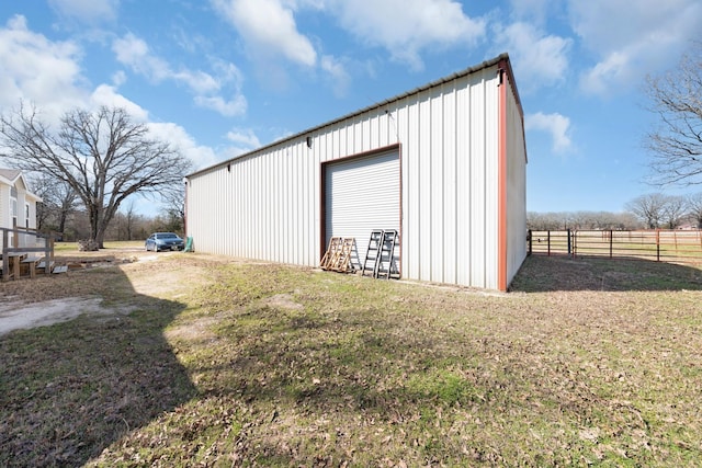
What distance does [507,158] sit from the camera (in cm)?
611

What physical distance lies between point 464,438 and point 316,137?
360 inches

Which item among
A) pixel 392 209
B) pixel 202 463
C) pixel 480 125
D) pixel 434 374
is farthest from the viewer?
pixel 392 209

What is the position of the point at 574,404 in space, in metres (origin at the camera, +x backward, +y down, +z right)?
(-2.09, 1.25, 1.63)

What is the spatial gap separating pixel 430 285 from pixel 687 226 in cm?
5989

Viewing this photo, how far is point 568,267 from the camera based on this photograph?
31.1ft

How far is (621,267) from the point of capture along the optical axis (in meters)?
9.38

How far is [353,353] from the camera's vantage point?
116 inches

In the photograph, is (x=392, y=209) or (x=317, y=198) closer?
(x=392, y=209)

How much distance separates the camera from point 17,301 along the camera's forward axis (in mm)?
5125

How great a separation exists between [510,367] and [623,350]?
4.84 ft

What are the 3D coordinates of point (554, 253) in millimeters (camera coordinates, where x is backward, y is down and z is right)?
(-15484, 1067, 10997)

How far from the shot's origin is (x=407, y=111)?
23.7ft

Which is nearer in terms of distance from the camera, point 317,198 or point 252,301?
point 252,301

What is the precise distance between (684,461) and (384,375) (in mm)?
1802

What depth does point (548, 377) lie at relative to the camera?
2471mm

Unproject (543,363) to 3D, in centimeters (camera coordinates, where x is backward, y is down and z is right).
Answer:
(-273, 124, 184)

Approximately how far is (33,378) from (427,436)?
10.7ft

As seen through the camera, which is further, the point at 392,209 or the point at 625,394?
the point at 392,209

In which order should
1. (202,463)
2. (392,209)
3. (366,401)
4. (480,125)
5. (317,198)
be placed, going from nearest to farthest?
(202,463), (366,401), (480,125), (392,209), (317,198)

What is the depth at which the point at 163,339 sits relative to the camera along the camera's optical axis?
11.1ft

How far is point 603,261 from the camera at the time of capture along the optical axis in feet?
37.4

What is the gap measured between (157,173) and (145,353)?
27185 mm
